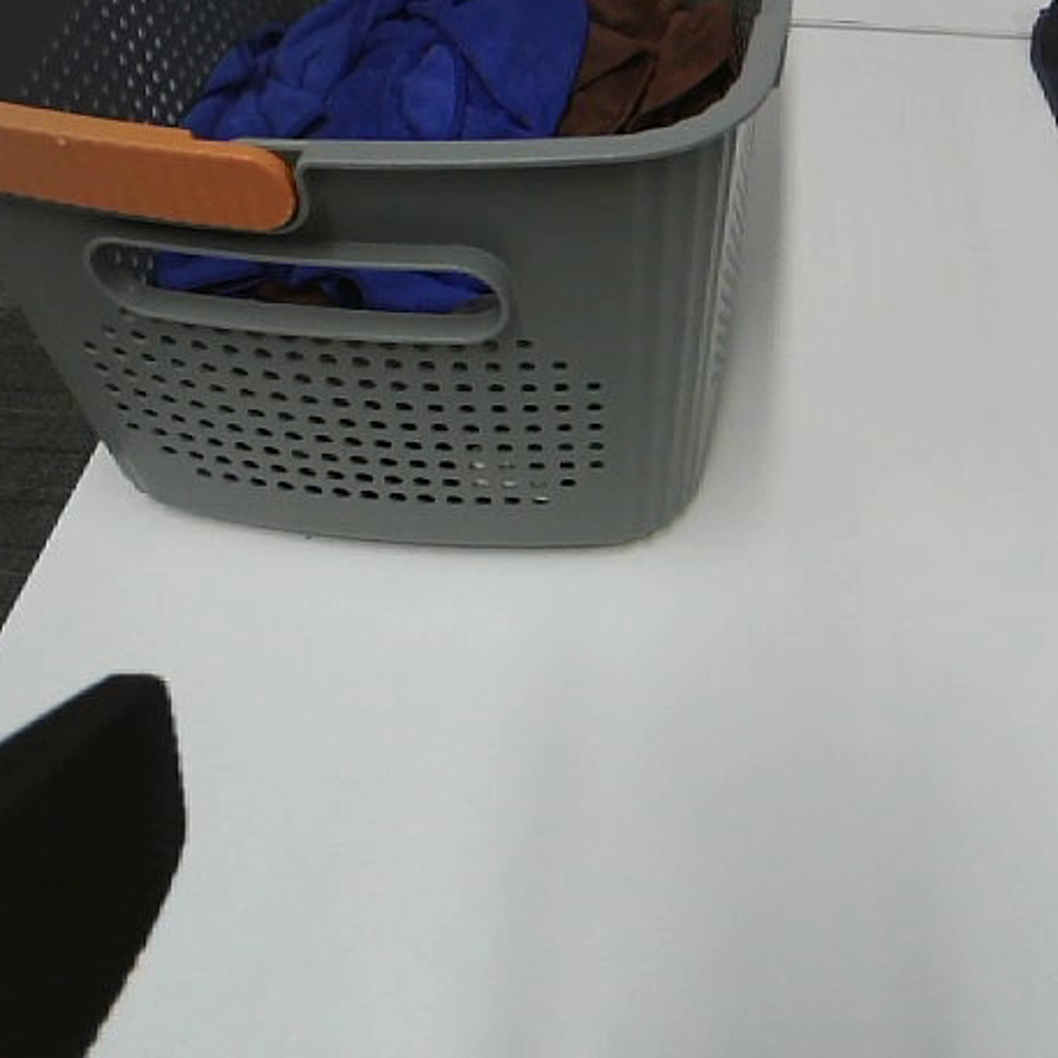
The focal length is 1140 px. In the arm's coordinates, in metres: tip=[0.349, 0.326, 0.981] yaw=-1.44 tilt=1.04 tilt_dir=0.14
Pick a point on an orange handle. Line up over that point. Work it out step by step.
Orange handle: at (93, 167)
Spot straight below the gripper: below the image
Offset right in the image: about -0.136 m
Offset up in the image: about 0.189 m
Image right, in the arm's axes = (cos(yaw), sin(yaw)) = (cos(-1.44), sin(-1.44)) = (0.130, -0.991)
Image up, in the arm's axes = (-sin(yaw), cos(yaw)) = (0.991, 0.130)
Move = offset right * image right + offset up * image up = -0.136 * (0.130, -0.991) + 0.189 * (0.991, 0.130) = (0.170, 0.159) m
Goal = tip + move = (0.349, 0.326) + (0.170, 0.159) = (0.519, 0.485) m
Length of the move = sqrt(0.170^2 + 0.159^2) = 0.233 m
Lined up before moving (within 0.02 m)? 0.233 >= 0.02, so no
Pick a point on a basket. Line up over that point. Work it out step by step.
Basket: at (417, 295)
Spot straight below the gripper: below the image
Offset right in the image: about -0.079 m
Offset up in the image: about 0.271 m
Image right, in the arm's axes = (cos(yaw), sin(yaw)) = (cos(-1.44), sin(-1.44)) = (0.130, -0.991)
Image up, in the arm's axes = (-sin(yaw), cos(yaw)) = (0.991, 0.130)
Move = offset right * image right + offset up * image up = -0.079 * (0.130, -0.991) + 0.271 * (0.991, 0.130) = (0.258, 0.114) m
Goal = tip + move = (0.349, 0.326) + (0.258, 0.114) = (0.607, 0.440) m
Length of the move = sqrt(0.258^2 + 0.114^2) = 0.282 m
Lined up before moving (within 0.02 m)? 0.282 >= 0.02, so no
